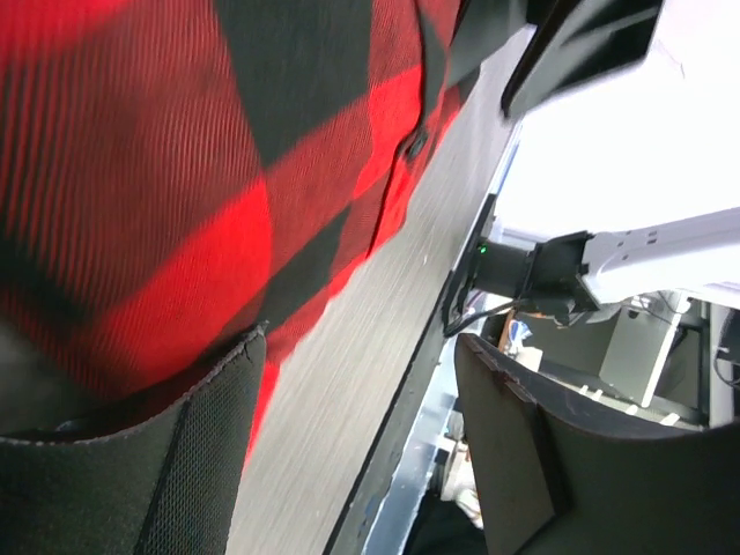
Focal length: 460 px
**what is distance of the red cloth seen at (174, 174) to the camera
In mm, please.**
83 mm

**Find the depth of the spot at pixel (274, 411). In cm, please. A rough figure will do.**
18 cm

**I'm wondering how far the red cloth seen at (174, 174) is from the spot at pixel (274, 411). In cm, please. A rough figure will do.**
12 cm

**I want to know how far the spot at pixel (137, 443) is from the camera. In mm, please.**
67 mm

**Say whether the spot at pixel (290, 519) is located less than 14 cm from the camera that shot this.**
No

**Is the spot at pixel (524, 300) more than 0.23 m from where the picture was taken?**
Yes

